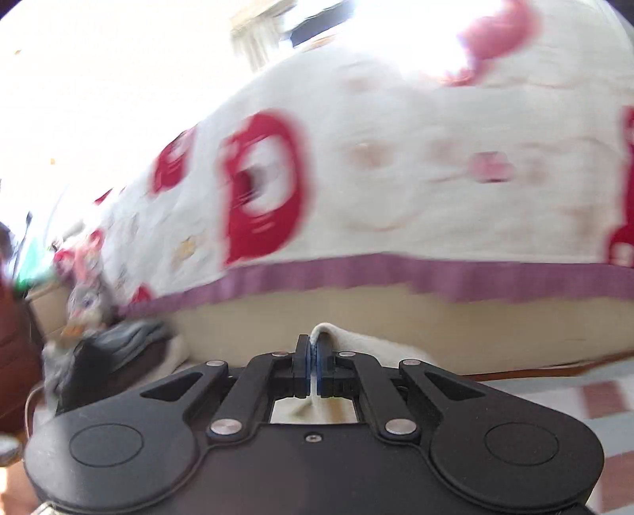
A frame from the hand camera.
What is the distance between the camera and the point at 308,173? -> 42.0cm.
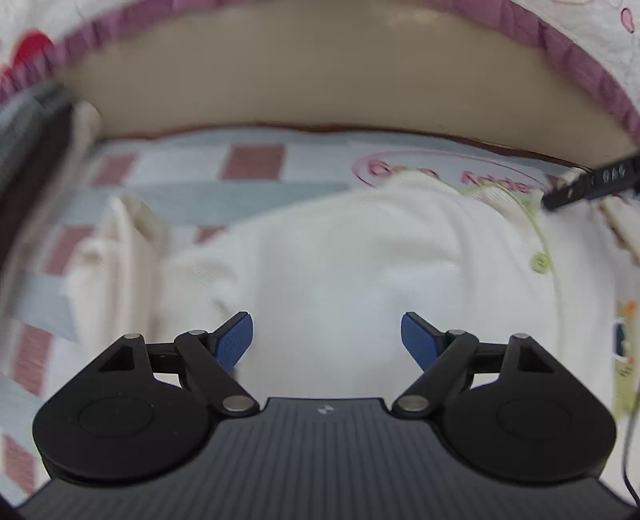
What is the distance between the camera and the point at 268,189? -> 28.7cm.
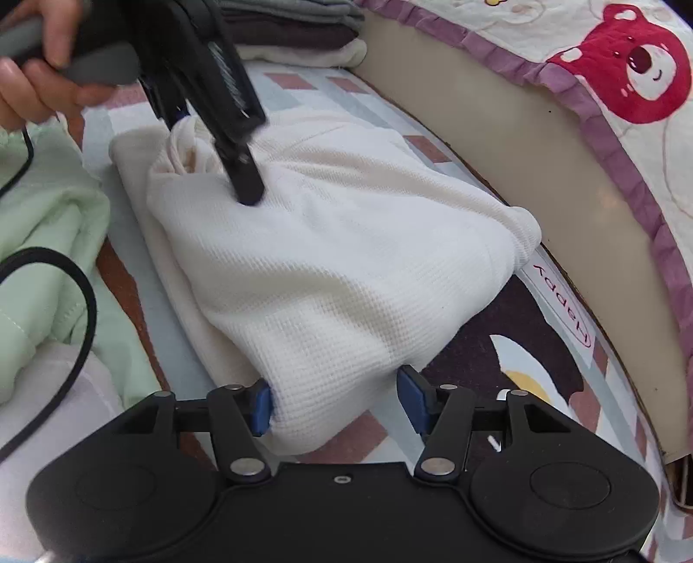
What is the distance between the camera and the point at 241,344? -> 13.2cm.
